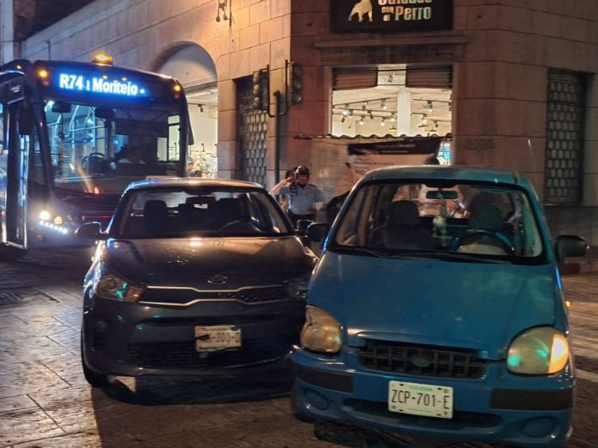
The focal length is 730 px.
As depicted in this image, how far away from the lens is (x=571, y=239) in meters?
5.50

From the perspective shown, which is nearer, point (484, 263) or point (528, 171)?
point (484, 263)

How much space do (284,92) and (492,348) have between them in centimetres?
1206

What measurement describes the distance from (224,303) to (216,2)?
1405cm

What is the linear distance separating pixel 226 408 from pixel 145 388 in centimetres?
83

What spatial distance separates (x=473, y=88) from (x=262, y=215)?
29.6 ft

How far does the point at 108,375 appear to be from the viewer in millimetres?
5280

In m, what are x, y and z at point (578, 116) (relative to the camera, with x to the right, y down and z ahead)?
(6.12, -2.35, 16.44)

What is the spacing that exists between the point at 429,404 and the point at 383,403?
258mm

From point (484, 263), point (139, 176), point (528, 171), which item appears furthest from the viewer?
point (528, 171)

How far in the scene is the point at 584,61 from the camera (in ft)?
52.9

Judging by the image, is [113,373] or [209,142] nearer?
[113,373]

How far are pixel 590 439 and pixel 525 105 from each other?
1138 centimetres

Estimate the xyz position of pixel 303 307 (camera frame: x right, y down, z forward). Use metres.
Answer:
(0.03, 0.62, 5.44)

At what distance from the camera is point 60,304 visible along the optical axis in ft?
30.0

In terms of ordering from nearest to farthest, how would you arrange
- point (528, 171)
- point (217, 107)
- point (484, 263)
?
point (484, 263), point (528, 171), point (217, 107)

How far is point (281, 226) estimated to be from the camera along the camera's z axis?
6864mm

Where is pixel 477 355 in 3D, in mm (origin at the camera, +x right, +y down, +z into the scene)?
(963, 714, 4004)

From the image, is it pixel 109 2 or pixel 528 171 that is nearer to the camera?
pixel 528 171

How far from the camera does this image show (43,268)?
12.4m

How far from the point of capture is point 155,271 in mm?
5329

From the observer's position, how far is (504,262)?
15.7 feet

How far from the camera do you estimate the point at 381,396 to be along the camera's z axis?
4.04 metres
